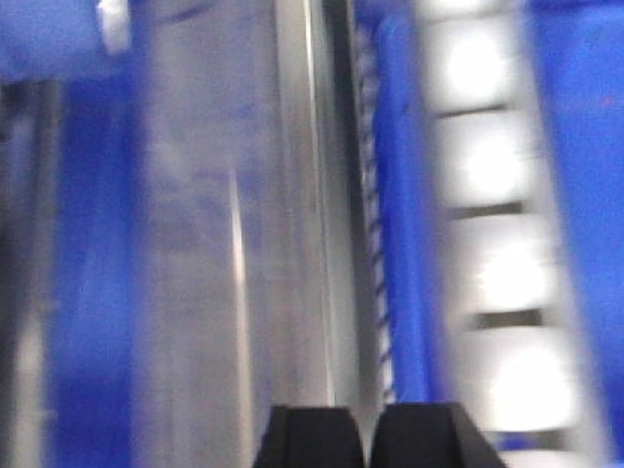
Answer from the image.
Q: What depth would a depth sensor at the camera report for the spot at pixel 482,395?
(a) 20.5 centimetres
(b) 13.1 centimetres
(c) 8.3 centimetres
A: (a)
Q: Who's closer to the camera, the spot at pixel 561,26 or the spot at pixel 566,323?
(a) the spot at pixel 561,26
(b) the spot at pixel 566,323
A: (b)
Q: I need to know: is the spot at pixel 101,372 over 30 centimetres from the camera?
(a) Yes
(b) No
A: (a)
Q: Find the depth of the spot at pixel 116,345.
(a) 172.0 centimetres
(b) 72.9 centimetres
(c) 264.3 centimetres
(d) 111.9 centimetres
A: (b)
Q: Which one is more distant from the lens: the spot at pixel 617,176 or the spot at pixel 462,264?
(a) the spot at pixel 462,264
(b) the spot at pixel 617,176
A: (b)
